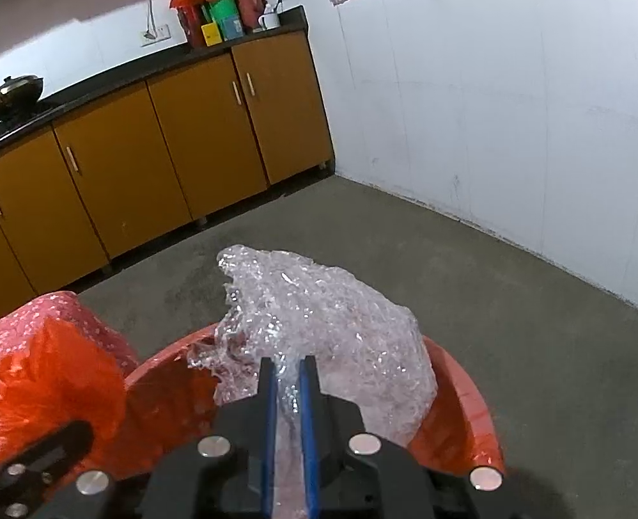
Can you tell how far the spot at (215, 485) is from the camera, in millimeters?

66mm

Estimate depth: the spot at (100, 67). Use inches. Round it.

64in

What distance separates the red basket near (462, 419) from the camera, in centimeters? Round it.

21cm

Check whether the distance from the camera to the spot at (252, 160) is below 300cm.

yes

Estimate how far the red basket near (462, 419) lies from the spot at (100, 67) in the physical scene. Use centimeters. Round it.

216cm

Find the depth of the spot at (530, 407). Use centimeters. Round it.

69cm

